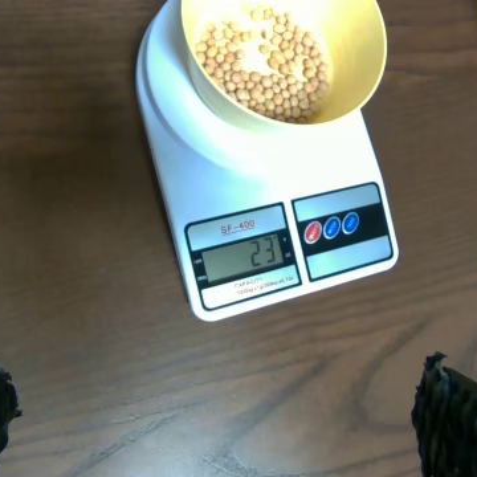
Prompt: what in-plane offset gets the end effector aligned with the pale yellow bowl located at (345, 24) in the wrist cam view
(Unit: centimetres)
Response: 7.9 to the right, 7.5 up

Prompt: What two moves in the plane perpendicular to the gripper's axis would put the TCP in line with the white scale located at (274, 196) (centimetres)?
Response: 3.7 to the right, 2.6 down

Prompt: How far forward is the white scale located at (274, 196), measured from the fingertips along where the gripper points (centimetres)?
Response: 19.1

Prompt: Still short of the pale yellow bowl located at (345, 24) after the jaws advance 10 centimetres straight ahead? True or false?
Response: true

